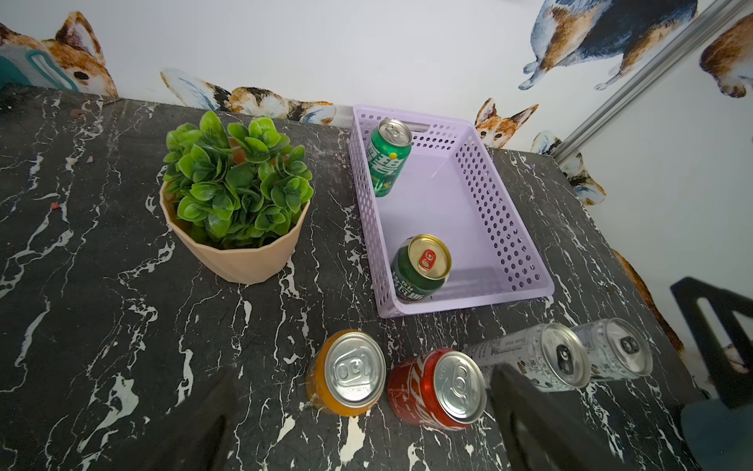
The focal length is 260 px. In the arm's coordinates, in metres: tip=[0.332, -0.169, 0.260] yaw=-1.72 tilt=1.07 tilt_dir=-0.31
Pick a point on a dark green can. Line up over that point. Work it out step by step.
Dark green can: at (422, 262)
Spot straight below the gripper: (302, 403)
Error right in the image ≈ 0.105 m
Error up in the image ≈ 0.124 m
Image right, in the arm's axes = (cos(yaw), sin(yaw)) = (cos(-1.72), sin(-1.72)) = (-0.149, -0.989)
Image up, in the arm's axes = (-sin(yaw), cos(yaw)) = (0.989, -0.149)
Move = error right * image right + error up * image up = 0.105 * (-0.149, -0.989) + 0.124 * (0.989, -0.149) = (0.107, -0.122) m
Target = tip + move = (0.332, -0.169) + (0.107, -0.122) = (0.439, -0.291) m
Distance to move = sqrt(0.107^2 + (-0.122)^2) = 0.162 m
Lined up before the move (within 0.02 m)? 0.162 >= 0.02, so no
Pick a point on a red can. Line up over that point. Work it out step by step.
Red can: at (435, 385)
Spot straight below the gripper: (302, 403)
Error right in the image ≈ 0.107 m
Error up in the image ≈ 0.011 m
Image right, in the arm's axes = (cos(yaw), sin(yaw)) = (cos(-1.72), sin(-1.72)) = (-0.149, -0.989)
Image up, in the arm's axes = (-sin(yaw), cos(yaw)) = (0.989, -0.149)
Move = error right * image right + error up * image up = 0.107 * (-0.149, -0.989) + 0.011 * (0.989, -0.149) = (-0.005, -0.107) m
Target = tip + move = (0.332, -0.169) + (-0.005, -0.107) = (0.327, -0.276) m
Distance to move = sqrt((-0.005)^2 + (-0.107)^2) = 0.107 m
Lined up before the move (within 0.02 m)? 0.107 >= 0.02, so no
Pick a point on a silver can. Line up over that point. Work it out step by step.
Silver can: at (613, 340)
Spot straight below the gripper: (302, 403)
Error right in the image ≈ 0.301 m
Error up in the image ≈ 0.050 m
Image right, in the arm's axes = (cos(yaw), sin(yaw)) = (cos(-1.72), sin(-1.72)) = (-0.149, -0.989)
Image up, in the arm's axes = (-sin(yaw), cos(yaw)) = (0.989, -0.149)
Move = error right * image right + error up * image up = 0.301 * (-0.149, -0.989) + 0.050 * (0.989, -0.149) = (0.005, -0.305) m
Target = tip + move = (0.332, -0.169) + (0.005, -0.305) = (0.337, -0.474) m
Distance to move = sqrt(0.005^2 + (-0.305)^2) = 0.305 m
Lined up before the move (within 0.02 m)? 0.305 >= 0.02, so no
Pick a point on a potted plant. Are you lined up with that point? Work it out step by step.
Potted plant: at (236, 193)
Spot straight below the gripper: (302, 403)
Error right in the image ≈ -0.092 m
Error up in the image ≈ 0.146 m
Image right, in the arm's axes = (cos(yaw), sin(yaw)) = (cos(-1.72), sin(-1.72)) = (-0.149, -0.989)
Image up, in the arm's axes = (-sin(yaw), cos(yaw)) = (0.989, -0.149)
Move = error right * image right + error up * image up = -0.092 * (-0.149, -0.989) + 0.146 * (0.989, -0.149) = (0.158, 0.069) m
Target = tip + move = (0.332, -0.169) + (0.158, 0.069) = (0.490, -0.100) m
Distance to move = sqrt(0.158^2 + 0.069^2) = 0.172 m
Lined up (within 0.02 m)? 0.172 >= 0.02, so no
